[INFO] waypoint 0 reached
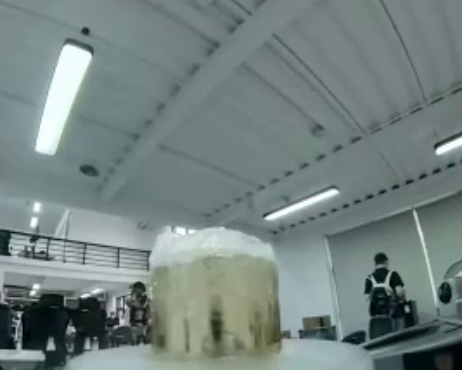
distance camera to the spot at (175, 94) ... 2.40 meters
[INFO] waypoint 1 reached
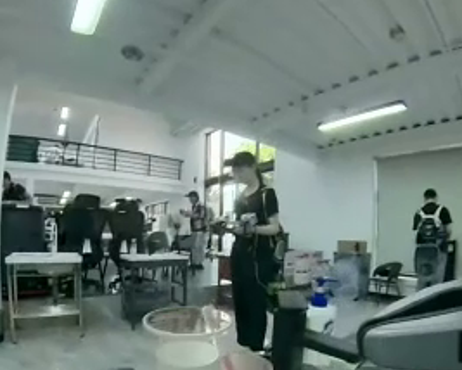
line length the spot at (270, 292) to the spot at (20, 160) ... 9.01 meters
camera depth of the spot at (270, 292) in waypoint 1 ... 2.02 meters
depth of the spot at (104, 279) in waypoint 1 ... 3.48 meters
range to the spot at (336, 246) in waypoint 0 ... 5.35 meters
